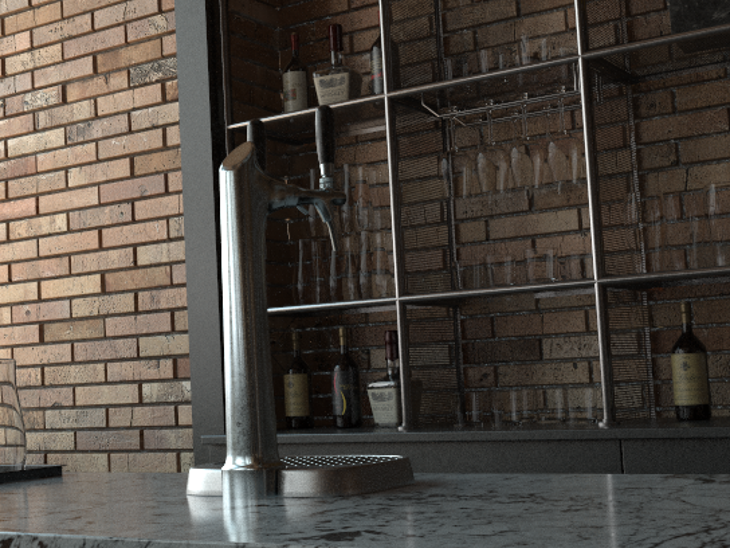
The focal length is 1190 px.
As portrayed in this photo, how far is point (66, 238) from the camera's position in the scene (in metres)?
3.89

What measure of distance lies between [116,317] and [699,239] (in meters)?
1.79

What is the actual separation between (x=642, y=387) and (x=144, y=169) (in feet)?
5.42

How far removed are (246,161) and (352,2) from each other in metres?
2.39

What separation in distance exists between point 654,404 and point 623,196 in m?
0.57

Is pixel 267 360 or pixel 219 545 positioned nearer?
pixel 219 545

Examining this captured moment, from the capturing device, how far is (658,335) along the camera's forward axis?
330cm

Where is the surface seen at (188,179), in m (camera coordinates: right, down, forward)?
(-0.54, -0.29, 3.62)

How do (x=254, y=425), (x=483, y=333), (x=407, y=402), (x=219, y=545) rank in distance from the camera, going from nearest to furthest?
(x=219, y=545) < (x=254, y=425) < (x=407, y=402) < (x=483, y=333)

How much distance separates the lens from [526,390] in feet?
11.0

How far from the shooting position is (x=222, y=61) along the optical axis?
363 cm

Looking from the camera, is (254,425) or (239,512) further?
(254,425)

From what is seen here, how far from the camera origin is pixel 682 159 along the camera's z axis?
10.8ft

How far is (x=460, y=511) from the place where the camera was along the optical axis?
128 centimetres

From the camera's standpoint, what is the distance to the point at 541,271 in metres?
3.11

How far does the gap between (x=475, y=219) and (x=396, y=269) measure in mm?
426

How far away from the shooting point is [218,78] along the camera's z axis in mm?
3644

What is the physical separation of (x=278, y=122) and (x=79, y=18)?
83cm

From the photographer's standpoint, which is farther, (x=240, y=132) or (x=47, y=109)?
(x=47, y=109)

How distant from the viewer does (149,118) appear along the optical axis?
373 centimetres

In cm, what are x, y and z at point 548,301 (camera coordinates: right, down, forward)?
(52, 8, 345)

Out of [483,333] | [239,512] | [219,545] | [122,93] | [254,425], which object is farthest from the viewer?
[122,93]

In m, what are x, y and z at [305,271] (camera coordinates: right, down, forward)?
(-0.18, -0.01, 3.58)
